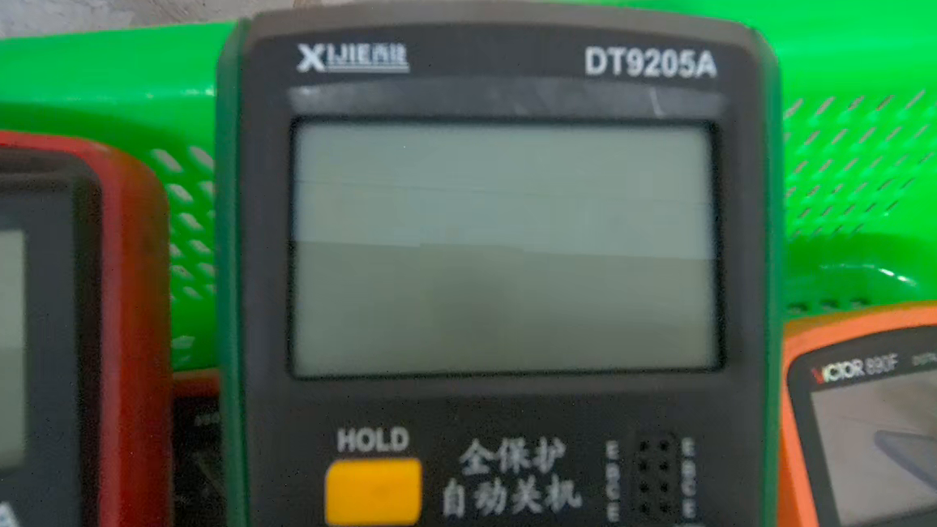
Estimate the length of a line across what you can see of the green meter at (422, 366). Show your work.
Real size ~ 6.7 cm
Opposite edges: (223, 366), (778, 366)
Apparent size = 778 - 223 = 555 px
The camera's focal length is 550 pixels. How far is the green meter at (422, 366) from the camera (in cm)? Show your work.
Distance from the camera = focal length * real size / apparent size = 550 * 6.7 / 555 = 6.6 cm
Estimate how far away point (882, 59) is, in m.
0.109
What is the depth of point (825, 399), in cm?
13.7
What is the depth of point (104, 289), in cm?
8.8
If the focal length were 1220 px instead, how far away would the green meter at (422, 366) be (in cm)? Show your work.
Distance from the camera = focal length * real size / apparent size = 1220 * 6.7 / 555 = 14.7 cm
